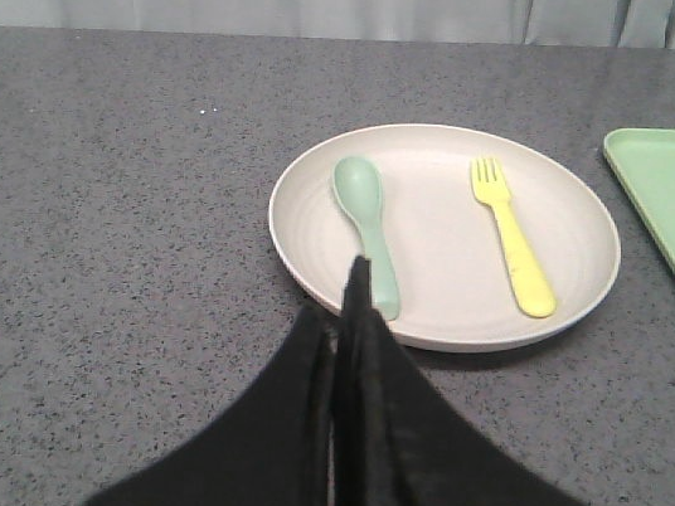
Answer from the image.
**is the spot at pixel 45,149 more distant from the lens than the spot at pixel 307,487
Answer yes or no.**
yes

**I'd like to know the distance between the spot at pixel 199,111 and the spot at pixel 435,181. (Unit: millimeters)**
The distance of the spot at pixel 199,111 from the spot at pixel 435,181 is about 229 mm.

**Please give distance of the spot at pixel 649,321 from the spot at pixel 307,487. (Unit: millimeters)**
Measured point to point, the spot at pixel 649,321 and the spot at pixel 307,487 are 366 mm apart.

**Of the two, the spot at pixel 649,321 and the spot at pixel 642,157, which one is farther back?**
Of the spot at pixel 649,321 and the spot at pixel 642,157, the more distant from the viewpoint is the spot at pixel 642,157.

**Find which of the spot at pixel 194,393 and the spot at pixel 435,181 lies farther from the camera.**
Between the spot at pixel 435,181 and the spot at pixel 194,393, the one that lies farther from the camera is the spot at pixel 435,181.

**Distance of the spot at pixel 199,111 from the lens? (Unit: millimeters)**
The camera is separated from the spot at pixel 199,111 by 553 mm.

